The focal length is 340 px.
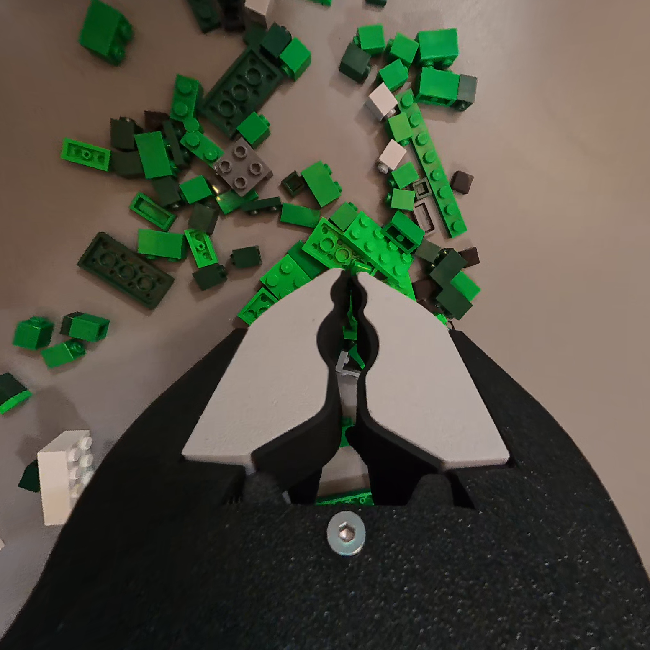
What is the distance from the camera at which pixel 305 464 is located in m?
0.074

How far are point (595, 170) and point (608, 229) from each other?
2.9 cm

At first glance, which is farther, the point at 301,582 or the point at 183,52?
the point at 183,52

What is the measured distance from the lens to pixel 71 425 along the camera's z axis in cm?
15.9

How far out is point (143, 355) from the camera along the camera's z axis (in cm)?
15.4

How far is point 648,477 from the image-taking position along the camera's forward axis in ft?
0.610

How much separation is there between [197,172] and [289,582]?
139mm

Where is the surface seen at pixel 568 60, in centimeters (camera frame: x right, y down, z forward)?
(10.7, -11.7, 13.2)

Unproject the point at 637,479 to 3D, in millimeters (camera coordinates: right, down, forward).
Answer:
(178, 87, 186)

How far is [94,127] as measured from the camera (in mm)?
131

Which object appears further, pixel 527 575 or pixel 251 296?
pixel 251 296

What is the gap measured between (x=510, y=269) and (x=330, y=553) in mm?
148

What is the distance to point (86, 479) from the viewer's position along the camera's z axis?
0.158 metres

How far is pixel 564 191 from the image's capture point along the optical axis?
0.146 metres

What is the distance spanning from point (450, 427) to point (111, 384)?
0.146m

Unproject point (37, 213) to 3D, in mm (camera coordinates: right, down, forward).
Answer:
(-112, -45, 138)

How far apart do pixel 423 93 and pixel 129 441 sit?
0.150 m

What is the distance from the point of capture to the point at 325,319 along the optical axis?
98 millimetres

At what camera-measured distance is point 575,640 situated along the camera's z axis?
41 mm

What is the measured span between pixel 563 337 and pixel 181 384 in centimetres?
17.4
